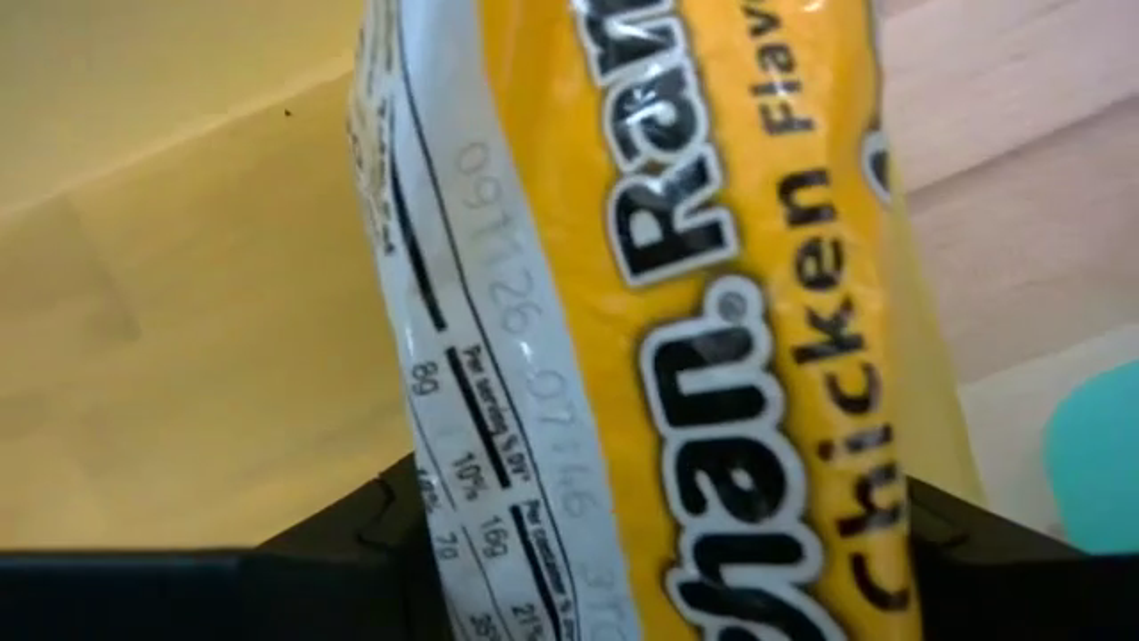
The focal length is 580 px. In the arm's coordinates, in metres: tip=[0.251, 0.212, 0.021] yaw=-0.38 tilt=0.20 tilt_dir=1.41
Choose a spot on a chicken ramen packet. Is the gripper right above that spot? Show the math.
Chicken ramen packet: pixel (686, 321)
Where the gripper would land: (627, 426)
Error right in the picture: about 0.002 m
Error up in the picture: about 0.029 m
Picture right, in the arm's axes = (cos(yaw), sin(yaw)) = (cos(-0.38), sin(-0.38)) = (0.929, -0.371)
Picture up, in the arm's axes = (-sin(yaw), cos(yaw)) = (0.371, 0.929)
Move = error right * picture right + error up * picture up = 0.002 * (0.929, -0.371) + 0.029 * (0.371, 0.929) = (0.013, 0.026) m
Target = tip + move = (0.251, 0.212) + (0.013, 0.026) = (0.264, 0.238) m
Distance to move = sqrt(0.013^2 + 0.026^2) = 0.029 m
Lined up (within 0.02 m)? 0.029 >= 0.02, so no
